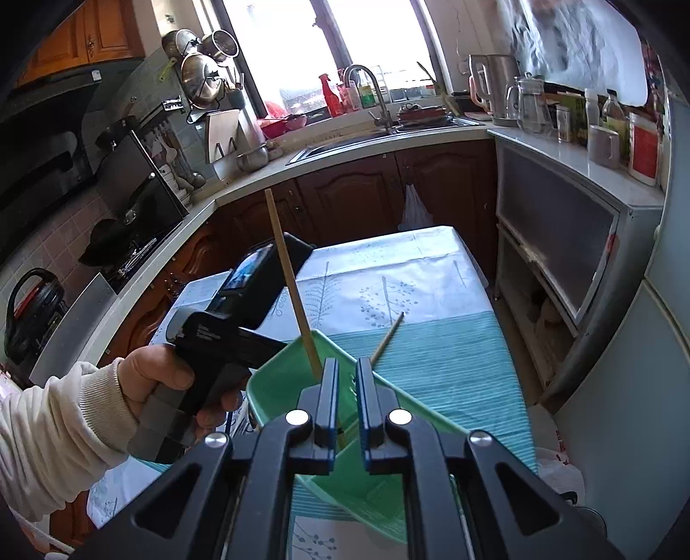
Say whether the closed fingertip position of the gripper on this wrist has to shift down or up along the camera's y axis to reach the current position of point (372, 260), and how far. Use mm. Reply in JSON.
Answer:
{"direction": "up", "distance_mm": 94}

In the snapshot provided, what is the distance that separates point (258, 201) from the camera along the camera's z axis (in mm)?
873

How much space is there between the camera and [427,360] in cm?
26.3

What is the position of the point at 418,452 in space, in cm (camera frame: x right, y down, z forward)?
(2.0, 4.2, 6.0)

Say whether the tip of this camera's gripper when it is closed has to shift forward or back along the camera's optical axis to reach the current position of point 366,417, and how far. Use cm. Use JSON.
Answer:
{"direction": "back", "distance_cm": 4.9}

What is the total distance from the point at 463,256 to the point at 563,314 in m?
0.35

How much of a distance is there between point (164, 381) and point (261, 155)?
1129mm

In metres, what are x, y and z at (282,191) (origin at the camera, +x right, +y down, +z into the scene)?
(-0.223, -0.363, 0.852)

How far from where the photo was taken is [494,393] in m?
0.20

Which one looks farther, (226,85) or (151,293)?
(226,85)

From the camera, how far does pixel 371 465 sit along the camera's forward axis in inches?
2.54

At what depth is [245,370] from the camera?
177 millimetres

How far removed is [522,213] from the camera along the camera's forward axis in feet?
2.05

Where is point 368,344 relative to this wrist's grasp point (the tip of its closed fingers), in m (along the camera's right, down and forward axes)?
(0.025, 0.021, 0.178)

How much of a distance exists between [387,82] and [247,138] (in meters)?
0.74

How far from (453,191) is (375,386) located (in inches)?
34.86

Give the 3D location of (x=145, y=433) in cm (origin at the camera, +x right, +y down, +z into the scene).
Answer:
(-13.8, 9.4, 12.3)

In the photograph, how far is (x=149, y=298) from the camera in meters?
0.56

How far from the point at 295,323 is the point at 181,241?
0.58m

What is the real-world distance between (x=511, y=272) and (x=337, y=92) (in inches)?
44.96

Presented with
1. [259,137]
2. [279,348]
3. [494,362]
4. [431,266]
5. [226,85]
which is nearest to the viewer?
[279,348]

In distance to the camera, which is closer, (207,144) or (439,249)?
(439,249)

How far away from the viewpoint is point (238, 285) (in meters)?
0.17

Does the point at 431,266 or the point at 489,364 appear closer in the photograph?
the point at 489,364

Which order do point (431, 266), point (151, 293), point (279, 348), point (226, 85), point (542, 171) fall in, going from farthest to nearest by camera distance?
1. point (226, 85)
2. point (151, 293)
3. point (542, 171)
4. point (431, 266)
5. point (279, 348)

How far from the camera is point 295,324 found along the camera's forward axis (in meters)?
0.37

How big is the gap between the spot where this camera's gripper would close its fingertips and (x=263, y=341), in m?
0.06
